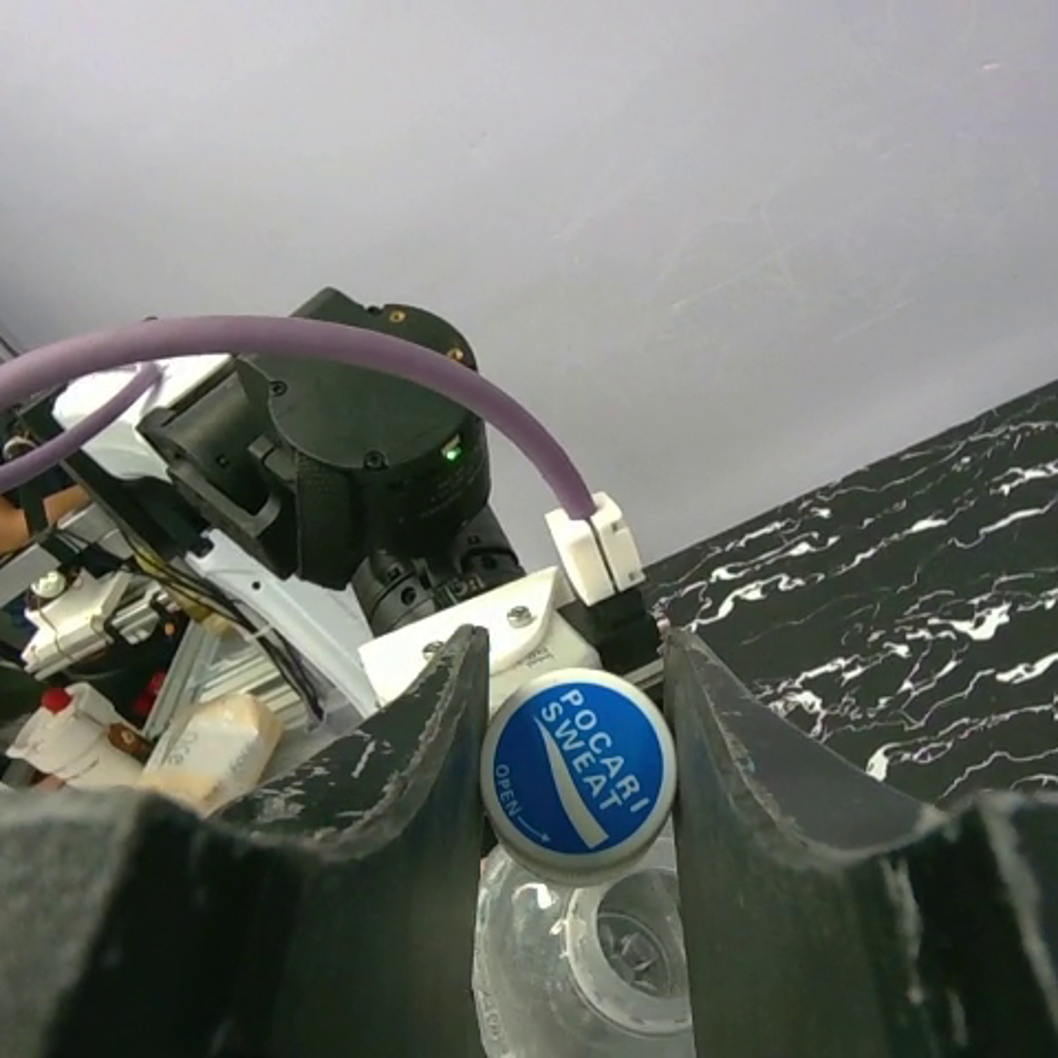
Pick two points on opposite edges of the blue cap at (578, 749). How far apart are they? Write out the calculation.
Real size: about 3.1 cm
Edges: (578, 668), (578, 884)
Size in the image = 884 - 668 = 216 px
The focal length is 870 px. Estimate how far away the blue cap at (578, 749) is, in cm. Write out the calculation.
Distance from the camera = focal length * real size / size in the image = 870 * 3.1 / 216 = 12.5 cm
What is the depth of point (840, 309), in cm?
78.5
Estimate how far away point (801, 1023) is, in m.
0.07
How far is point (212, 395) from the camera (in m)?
0.31
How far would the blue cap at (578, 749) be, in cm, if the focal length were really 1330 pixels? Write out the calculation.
Distance from the camera = focal length * real size / size in the image = 1330 * 3.1 / 216 = 19.1 cm
